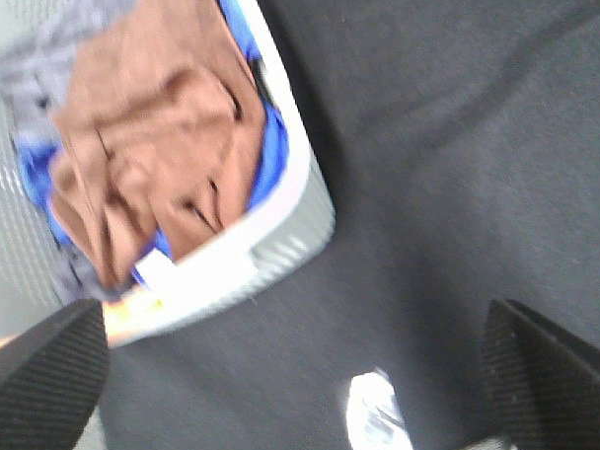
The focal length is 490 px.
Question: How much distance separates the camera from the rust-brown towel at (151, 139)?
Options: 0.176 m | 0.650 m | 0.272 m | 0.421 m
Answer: 0.421 m

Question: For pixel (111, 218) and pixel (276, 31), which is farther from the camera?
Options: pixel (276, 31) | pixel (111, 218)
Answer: pixel (276, 31)

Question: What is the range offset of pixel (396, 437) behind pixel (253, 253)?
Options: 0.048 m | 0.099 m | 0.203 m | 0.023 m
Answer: 0.099 m

